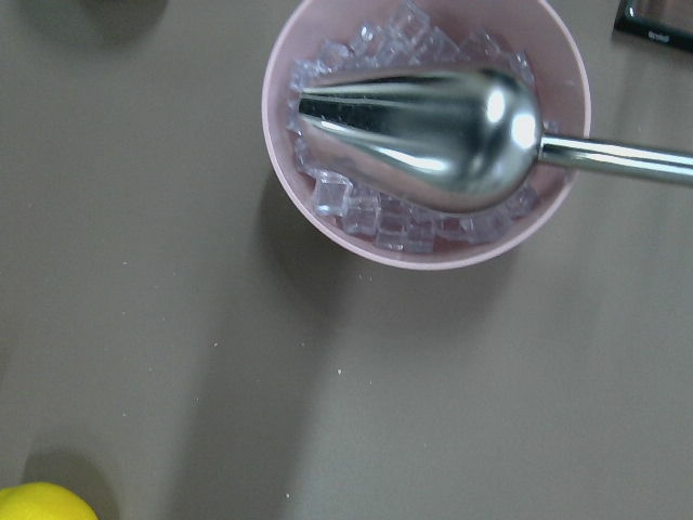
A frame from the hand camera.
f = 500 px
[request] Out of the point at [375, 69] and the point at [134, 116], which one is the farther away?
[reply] the point at [134, 116]
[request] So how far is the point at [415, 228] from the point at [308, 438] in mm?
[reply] about 178 millimetres
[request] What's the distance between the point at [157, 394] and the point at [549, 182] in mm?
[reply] about 321 millimetres
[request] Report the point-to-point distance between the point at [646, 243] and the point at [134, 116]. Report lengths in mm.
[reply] about 419 millimetres
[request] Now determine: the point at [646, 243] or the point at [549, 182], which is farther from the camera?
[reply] the point at [646, 243]
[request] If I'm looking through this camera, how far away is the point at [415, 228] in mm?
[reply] about 343 millimetres
